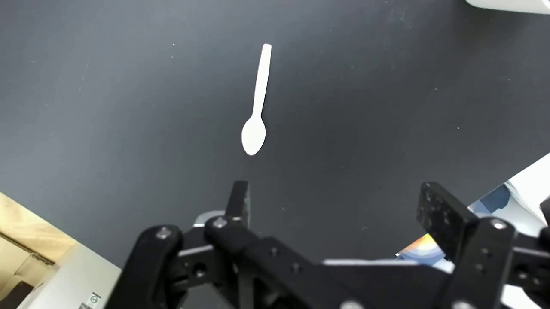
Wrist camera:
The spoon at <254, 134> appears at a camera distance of 17.2 inches.
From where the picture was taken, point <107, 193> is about 18.8 inches away.
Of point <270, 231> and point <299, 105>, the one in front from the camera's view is point <299, 105>.
